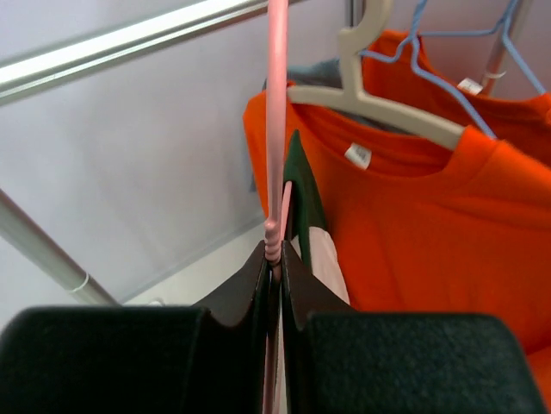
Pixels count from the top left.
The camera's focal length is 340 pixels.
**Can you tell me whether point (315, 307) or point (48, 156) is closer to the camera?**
Point (315, 307)

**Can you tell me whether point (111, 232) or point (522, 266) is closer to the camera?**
Point (522, 266)

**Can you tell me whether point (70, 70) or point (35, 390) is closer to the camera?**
Point (35, 390)

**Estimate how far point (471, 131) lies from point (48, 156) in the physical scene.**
About 500 millimetres

